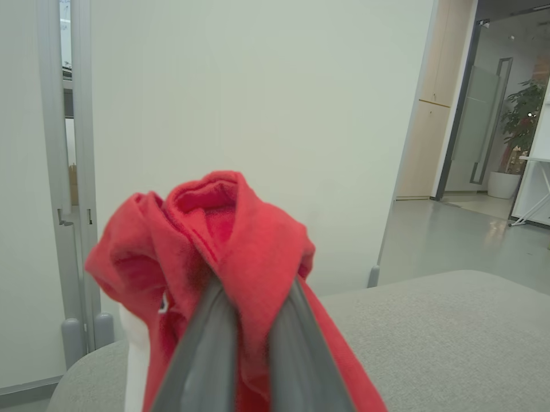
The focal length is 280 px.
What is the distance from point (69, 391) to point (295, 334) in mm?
431

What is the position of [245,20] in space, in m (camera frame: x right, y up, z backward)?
(-0.068, 0.431, -0.638)

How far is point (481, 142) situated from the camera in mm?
4161

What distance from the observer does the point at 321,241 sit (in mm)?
960

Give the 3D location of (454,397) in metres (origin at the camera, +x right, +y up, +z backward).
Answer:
(0.238, -0.256, -0.391)

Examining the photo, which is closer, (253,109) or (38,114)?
(38,114)

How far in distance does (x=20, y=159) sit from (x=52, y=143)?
6.6 centimetres

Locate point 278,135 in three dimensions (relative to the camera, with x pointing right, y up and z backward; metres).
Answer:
(0.008, 0.190, -0.766)

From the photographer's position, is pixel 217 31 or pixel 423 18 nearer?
pixel 217 31

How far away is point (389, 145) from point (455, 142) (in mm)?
3490

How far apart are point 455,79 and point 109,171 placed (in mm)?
4211

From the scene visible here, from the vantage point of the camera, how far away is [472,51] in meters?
3.518

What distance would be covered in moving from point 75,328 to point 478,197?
4.926 metres

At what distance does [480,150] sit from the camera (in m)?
4.212

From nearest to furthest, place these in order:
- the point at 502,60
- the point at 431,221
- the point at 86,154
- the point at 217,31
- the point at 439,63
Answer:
the point at 86,154
the point at 217,31
the point at 431,221
the point at 439,63
the point at 502,60

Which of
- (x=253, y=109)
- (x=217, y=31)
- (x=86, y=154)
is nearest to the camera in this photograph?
(x=86, y=154)

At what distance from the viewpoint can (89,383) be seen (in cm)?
33.3

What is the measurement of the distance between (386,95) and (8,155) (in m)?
1.010

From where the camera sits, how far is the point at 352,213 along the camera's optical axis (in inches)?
39.44

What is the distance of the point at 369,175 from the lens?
993 millimetres

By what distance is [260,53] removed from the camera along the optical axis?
26.69 inches

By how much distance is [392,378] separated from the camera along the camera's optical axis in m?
0.403
